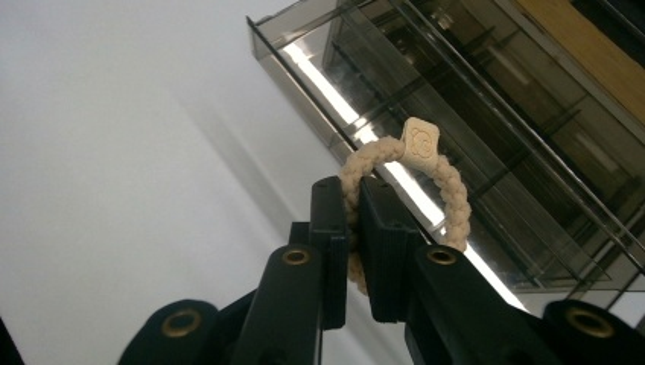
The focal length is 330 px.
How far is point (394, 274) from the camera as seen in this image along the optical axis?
0.075m

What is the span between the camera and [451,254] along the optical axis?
69mm

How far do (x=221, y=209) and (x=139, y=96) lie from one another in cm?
11.3

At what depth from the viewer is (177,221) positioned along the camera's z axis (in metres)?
0.230

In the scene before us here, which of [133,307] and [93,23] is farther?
[93,23]

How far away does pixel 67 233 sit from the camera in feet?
0.712

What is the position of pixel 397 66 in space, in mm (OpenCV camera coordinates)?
(49, -75, 213)

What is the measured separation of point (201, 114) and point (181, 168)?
4.6cm

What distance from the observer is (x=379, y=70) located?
0.230 meters

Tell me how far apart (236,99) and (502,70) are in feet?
0.771

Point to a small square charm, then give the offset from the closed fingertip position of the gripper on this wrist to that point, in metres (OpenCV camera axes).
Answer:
[420, 143], offset (0.020, -0.018, -0.016)

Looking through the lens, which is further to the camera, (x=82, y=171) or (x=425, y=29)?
(x=82, y=171)

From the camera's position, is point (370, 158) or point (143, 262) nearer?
point (370, 158)

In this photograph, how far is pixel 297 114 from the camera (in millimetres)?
271

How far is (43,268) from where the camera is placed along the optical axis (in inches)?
8.20

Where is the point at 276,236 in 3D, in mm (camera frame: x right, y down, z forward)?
(-33, 39, 236)

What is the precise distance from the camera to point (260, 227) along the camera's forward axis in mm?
237

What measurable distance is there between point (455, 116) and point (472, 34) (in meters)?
0.159
